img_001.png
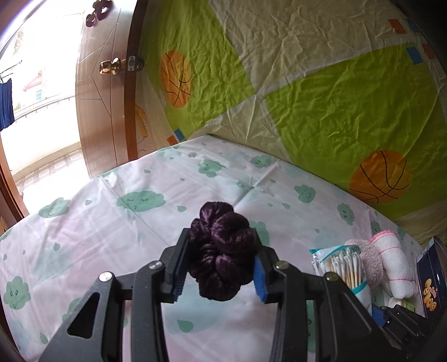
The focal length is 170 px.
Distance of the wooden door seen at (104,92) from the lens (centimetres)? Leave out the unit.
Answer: 48.1
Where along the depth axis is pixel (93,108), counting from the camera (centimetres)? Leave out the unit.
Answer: 57.8
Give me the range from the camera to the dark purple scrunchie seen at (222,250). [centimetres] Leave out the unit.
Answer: 9.2
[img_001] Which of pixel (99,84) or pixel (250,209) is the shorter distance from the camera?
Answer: pixel (250,209)
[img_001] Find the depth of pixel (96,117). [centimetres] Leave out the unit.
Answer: 59.5
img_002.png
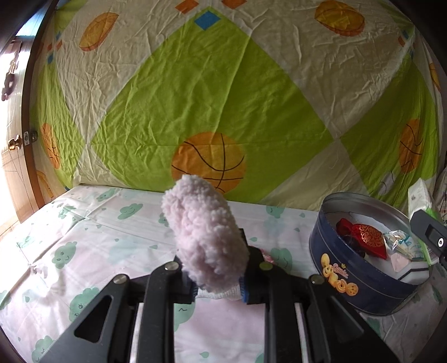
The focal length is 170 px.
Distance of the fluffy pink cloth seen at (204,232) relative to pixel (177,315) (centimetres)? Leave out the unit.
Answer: 14.1
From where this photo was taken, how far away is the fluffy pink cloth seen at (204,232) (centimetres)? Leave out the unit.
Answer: 7.1
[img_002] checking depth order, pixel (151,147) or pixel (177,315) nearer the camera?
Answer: pixel (177,315)
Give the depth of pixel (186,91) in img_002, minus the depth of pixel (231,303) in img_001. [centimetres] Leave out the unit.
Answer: 13.1
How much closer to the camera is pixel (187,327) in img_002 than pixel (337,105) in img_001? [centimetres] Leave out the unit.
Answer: 9.3
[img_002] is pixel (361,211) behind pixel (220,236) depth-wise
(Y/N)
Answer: Y
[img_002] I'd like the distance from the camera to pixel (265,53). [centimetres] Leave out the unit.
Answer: 21.0
